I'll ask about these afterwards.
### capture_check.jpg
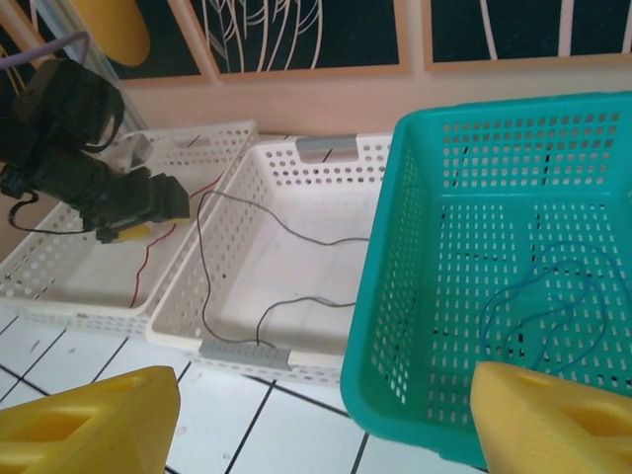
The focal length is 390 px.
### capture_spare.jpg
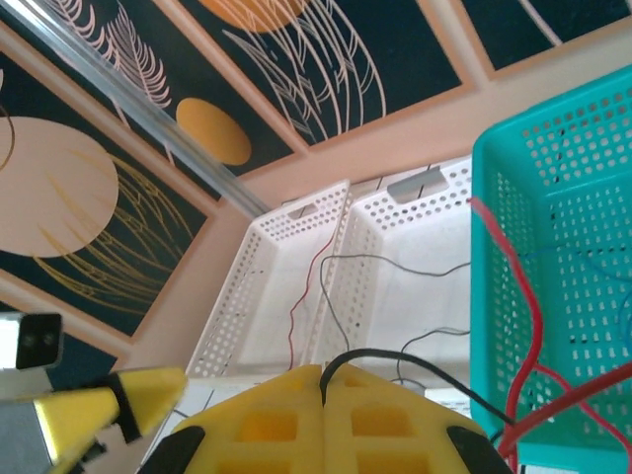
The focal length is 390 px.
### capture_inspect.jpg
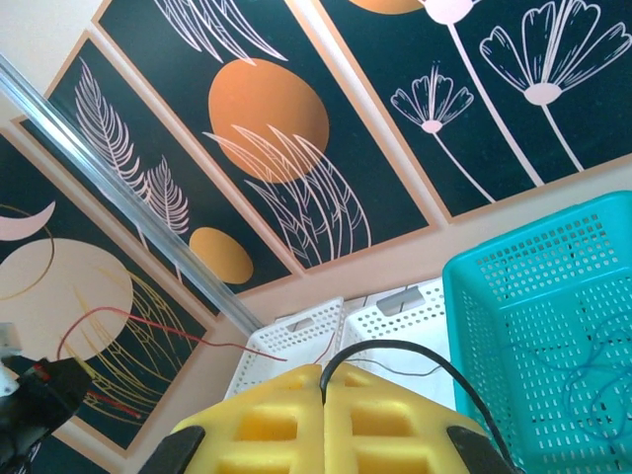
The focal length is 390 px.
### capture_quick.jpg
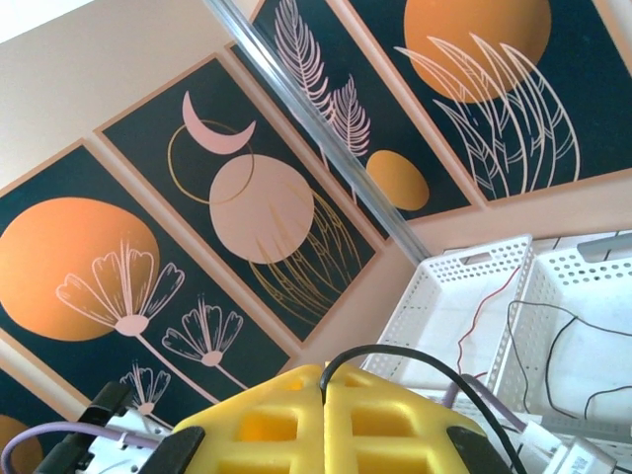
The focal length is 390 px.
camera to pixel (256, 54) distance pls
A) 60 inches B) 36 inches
B)
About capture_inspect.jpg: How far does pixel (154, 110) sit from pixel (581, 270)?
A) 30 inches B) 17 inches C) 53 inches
A)
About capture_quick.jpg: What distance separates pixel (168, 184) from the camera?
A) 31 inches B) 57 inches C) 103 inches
A)
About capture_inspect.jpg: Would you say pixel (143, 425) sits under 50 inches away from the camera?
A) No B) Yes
B)
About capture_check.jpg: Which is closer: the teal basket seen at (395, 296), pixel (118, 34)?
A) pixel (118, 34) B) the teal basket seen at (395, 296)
B)
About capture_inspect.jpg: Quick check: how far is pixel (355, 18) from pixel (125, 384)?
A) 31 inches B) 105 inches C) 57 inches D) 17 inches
A)
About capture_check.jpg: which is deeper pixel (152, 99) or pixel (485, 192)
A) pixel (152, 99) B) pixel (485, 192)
A)
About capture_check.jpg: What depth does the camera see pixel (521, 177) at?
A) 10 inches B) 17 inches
B)
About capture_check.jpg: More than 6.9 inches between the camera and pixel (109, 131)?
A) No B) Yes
B)
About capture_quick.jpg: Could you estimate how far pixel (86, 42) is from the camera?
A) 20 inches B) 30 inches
B)
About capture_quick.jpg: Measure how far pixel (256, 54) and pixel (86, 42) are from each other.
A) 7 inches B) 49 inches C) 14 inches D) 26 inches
C)
